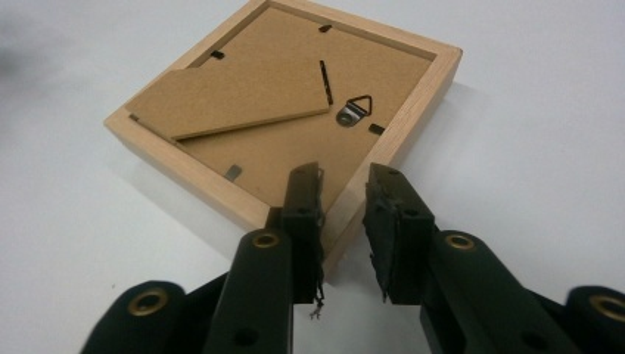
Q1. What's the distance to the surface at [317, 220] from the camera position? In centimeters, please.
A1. 7.6 cm

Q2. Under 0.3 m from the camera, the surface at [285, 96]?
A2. Yes

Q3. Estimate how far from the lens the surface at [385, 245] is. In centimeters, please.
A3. 7.7 cm

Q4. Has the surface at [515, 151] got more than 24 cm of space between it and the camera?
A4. No

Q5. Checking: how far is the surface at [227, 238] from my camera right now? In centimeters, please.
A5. 14.1 cm

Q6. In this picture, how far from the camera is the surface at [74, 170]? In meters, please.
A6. 0.169 m

